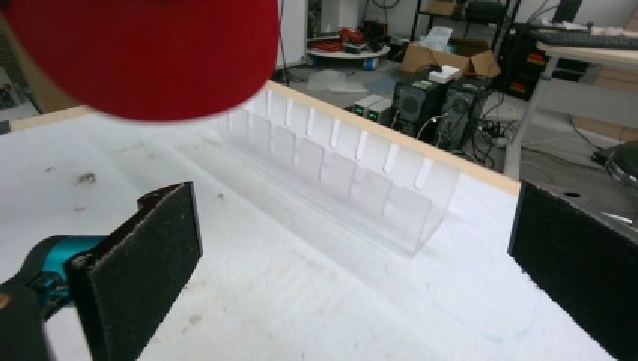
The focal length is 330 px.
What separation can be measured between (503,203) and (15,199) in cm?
52.6

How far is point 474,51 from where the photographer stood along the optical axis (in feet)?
8.403

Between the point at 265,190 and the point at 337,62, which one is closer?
the point at 265,190

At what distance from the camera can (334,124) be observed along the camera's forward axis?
38.1 cm

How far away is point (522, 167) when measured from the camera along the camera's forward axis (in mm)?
1721

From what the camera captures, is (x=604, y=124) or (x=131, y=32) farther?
(x=604, y=124)

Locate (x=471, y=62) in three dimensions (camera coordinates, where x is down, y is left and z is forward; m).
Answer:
(-0.845, -1.095, 2.335)

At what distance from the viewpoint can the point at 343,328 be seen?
0.790 feet

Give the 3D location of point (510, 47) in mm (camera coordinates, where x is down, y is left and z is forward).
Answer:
(-1002, -1447, 2450)

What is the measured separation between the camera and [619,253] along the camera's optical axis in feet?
0.204

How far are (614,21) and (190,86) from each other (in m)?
2.952

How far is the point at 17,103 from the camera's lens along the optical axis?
1.698 metres

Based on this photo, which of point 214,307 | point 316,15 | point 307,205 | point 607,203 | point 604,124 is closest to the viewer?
point 214,307

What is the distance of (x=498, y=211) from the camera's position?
1.187ft

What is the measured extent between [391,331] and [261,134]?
0.816 ft

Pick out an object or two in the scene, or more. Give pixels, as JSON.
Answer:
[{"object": "clear plastic rack", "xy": [354, 181]}]

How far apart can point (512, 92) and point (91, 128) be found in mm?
2886

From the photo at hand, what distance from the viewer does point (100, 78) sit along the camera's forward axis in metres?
0.198
